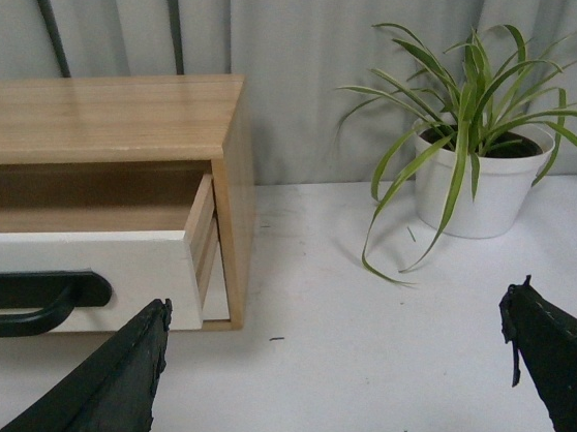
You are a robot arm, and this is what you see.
**Question:** Tell which is farther away: pixel column 182, row 38 or pixel column 374, row 389.
**Answer:** pixel column 182, row 38

**Question:** How far away does pixel column 439, row 311 sit from the point where this was shot? Answer in mm. Roughly is fine.
**Answer:** ~461 mm

**Question:** From this vantage point, how far off is pixel column 134, row 158? Answer in mm. Roughly is fine.
**Answer:** ~324 mm

**Question:** What's the camera depth reading for pixel column 314, row 333? Answer in mm. Roughly is fine.
**Answer:** ~436 mm

**Question:** distance camera pixel column 393, row 362
Answer in mm. Roughly is fine.
**Answer:** ~404 mm

**Question:** From the camera, how far is pixel column 547, row 307? Answer in mm. Roughly is fine.
**Answer:** ~88 mm

**Question:** From pixel column 374, row 389, how far is pixel column 393, row 362? Answer in mm. Roughly is fine.
**Answer:** ~38 mm

**Question:** distance from pixel column 314, row 333 to pixel column 134, row 158? Answer in mm. Roughly is fine.
**Answer:** ~252 mm

